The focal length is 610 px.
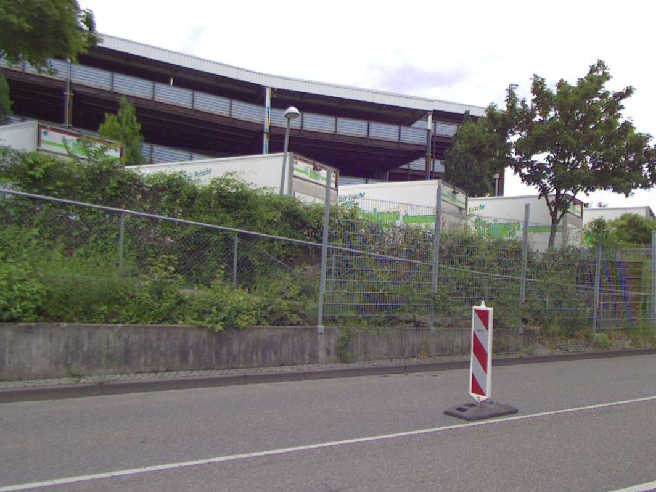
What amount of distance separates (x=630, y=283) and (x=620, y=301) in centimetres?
95

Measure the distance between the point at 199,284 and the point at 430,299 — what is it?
14.4 ft

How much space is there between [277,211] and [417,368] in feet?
15.7

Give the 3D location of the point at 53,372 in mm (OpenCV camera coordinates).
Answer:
(-3647, 1624, 8299)

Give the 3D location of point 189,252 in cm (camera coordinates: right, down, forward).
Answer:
(-287, 15, 1293)

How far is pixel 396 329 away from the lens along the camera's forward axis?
443 inches

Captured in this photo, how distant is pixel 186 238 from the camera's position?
12931 millimetres

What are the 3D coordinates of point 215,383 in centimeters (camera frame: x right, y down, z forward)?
(-157, 185, 857)

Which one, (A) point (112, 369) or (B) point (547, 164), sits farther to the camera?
(B) point (547, 164)

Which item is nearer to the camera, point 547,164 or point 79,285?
point 79,285

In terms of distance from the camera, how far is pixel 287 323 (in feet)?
33.1

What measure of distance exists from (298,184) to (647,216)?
13.5 metres

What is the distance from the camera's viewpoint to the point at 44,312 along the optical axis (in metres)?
8.70

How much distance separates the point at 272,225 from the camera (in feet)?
42.2

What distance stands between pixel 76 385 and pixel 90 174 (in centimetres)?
554

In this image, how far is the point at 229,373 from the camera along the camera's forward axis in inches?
352

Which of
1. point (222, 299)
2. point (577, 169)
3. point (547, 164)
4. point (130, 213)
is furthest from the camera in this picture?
point (547, 164)

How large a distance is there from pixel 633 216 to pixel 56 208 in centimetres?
1863

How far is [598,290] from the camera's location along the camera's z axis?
14350mm

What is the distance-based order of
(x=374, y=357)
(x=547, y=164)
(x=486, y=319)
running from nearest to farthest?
1. (x=486, y=319)
2. (x=374, y=357)
3. (x=547, y=164)

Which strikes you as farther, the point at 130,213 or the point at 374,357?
the point at 130,213

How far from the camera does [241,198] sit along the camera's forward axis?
13.2m

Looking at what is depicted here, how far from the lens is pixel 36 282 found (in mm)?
8957
